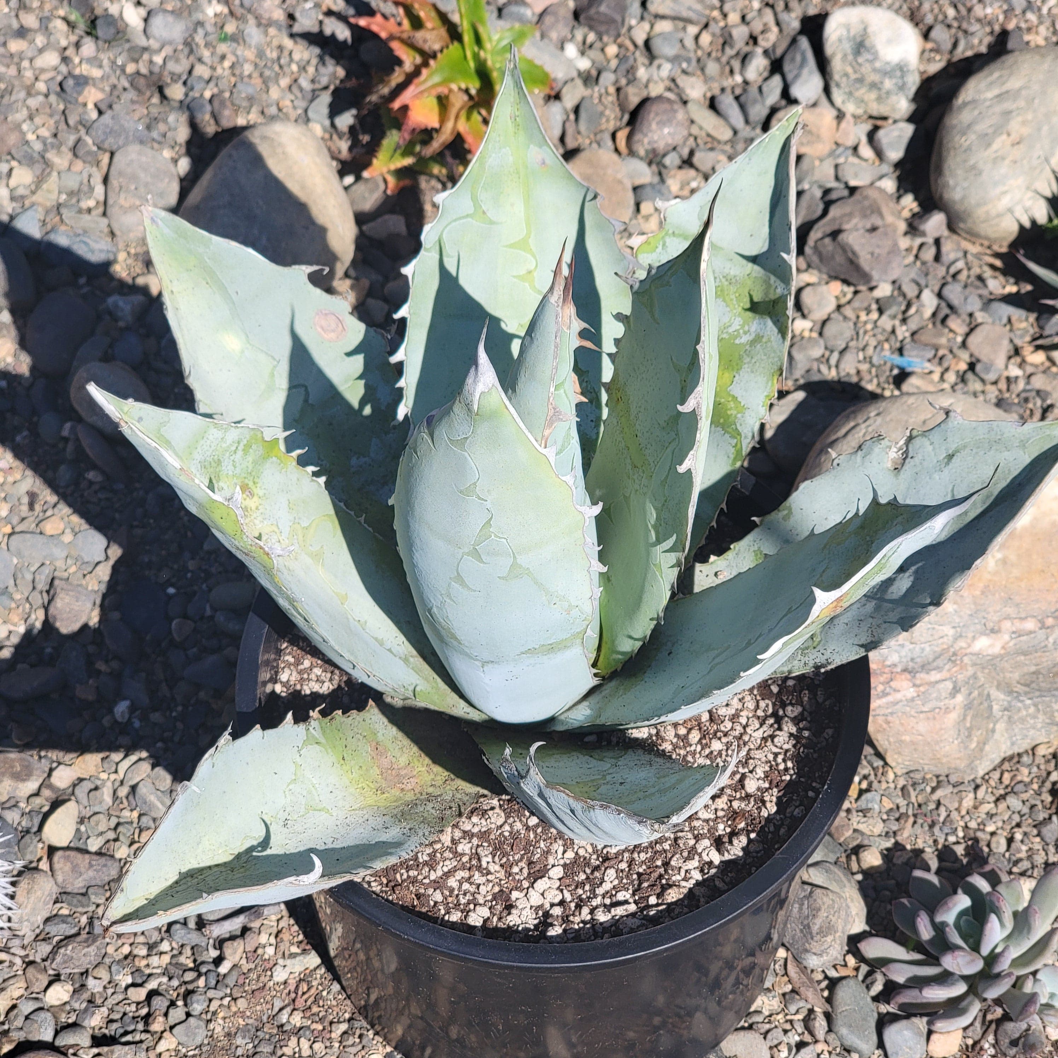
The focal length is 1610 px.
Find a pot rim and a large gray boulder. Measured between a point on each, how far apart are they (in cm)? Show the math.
Pot rim: at (621, 944), depth ≈ 68.8 cm
Large gray boulder: at (277, 199), depth ≈ 102.2 cm
Difference across the image ≈ 43.5 cm
Depth difference = 102.2 - 68.8 = 33.4 cm
Distance = sqrt(difference across the image^2 + depth difference^2) = sqrt(43.5^2 + 33.4^2) = 54.8 cm
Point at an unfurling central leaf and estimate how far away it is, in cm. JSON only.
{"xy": [498, 554], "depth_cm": 60.3}
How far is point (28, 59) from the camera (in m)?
1.085
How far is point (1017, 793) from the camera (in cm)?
92.6
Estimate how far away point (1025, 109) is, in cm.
109.1
